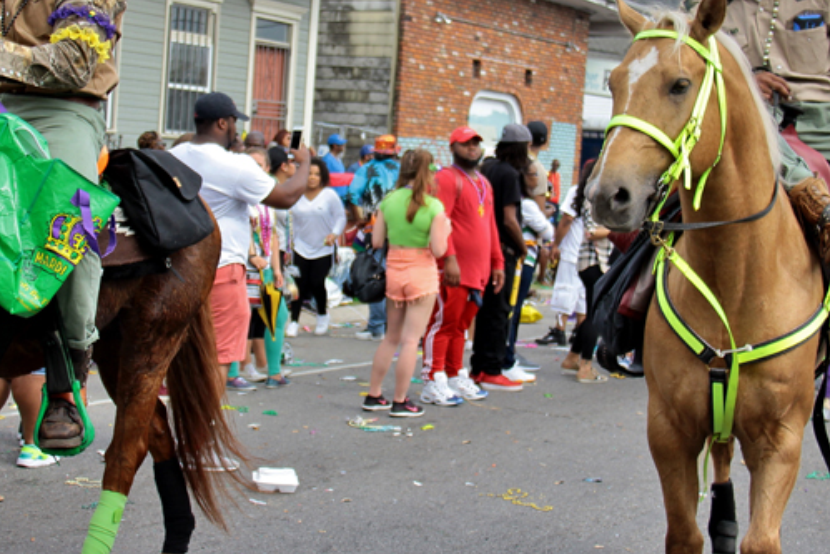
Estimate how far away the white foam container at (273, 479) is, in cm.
664.1
